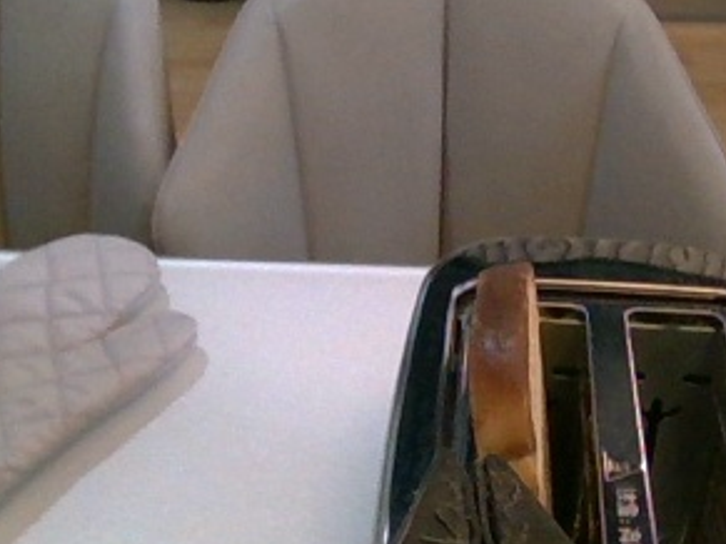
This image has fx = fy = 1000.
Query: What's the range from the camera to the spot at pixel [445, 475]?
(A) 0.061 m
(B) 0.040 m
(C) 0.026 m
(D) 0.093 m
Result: D
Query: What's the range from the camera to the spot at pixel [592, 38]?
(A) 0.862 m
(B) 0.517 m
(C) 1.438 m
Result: A
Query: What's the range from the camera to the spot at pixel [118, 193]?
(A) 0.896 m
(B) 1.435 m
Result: A
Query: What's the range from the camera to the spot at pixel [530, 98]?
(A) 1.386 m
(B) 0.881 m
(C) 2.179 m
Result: B
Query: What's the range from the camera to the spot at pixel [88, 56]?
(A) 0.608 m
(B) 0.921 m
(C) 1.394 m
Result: B
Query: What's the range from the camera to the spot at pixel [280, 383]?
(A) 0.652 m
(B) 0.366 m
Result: A
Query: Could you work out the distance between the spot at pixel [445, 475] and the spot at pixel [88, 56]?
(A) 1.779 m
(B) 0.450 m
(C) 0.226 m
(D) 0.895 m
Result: D
